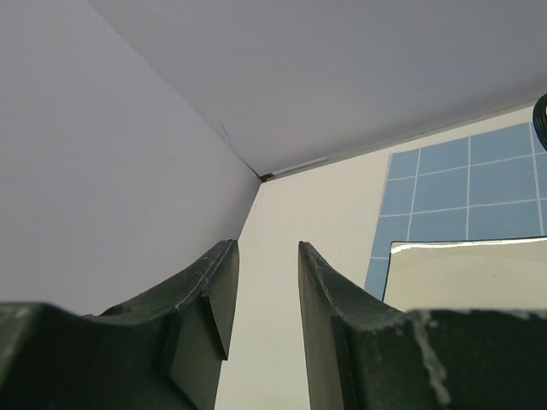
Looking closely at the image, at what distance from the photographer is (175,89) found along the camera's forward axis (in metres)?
0.759

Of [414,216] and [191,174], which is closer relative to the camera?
[414,216]

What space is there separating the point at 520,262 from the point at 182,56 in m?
0.678

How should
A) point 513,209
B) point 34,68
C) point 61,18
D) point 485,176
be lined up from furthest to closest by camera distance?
point 61,18
point 34,68
point 485,176
point 513,209

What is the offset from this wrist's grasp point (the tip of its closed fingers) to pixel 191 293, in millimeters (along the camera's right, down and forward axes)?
(-17, 5, -65)

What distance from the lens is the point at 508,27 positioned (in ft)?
1.610

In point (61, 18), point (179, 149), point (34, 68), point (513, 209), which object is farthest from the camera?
point (179, 149)

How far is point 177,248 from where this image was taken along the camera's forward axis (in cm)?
70.6

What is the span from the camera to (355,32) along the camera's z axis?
556 millimetres

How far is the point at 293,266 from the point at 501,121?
429 mm

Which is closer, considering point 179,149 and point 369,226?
point 369,226

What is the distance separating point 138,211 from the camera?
650 mm

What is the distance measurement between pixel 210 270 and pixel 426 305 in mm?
393

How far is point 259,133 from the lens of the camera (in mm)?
801

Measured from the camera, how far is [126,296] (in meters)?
0.607

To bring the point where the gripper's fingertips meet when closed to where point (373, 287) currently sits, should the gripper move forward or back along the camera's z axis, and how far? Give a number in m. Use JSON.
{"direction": "forward", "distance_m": 0.346}

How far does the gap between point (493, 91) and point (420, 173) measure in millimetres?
188

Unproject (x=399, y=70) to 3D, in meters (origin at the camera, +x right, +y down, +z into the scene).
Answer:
(0.216, -0.244, 0.587)

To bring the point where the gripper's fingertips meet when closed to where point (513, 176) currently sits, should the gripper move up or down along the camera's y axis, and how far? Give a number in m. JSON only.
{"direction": "up", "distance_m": 0.062}

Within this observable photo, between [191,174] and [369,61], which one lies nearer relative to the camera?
[369,61]

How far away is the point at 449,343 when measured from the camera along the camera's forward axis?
3.2cm

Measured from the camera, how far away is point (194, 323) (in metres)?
0.073

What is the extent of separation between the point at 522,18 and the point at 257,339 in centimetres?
63.6

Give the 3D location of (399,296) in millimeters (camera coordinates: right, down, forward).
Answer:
(169, 122, 460)

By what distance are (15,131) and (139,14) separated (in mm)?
313

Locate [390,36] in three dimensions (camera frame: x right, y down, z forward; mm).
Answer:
(186, -283, 545)

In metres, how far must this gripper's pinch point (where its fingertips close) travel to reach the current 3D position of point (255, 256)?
0.573
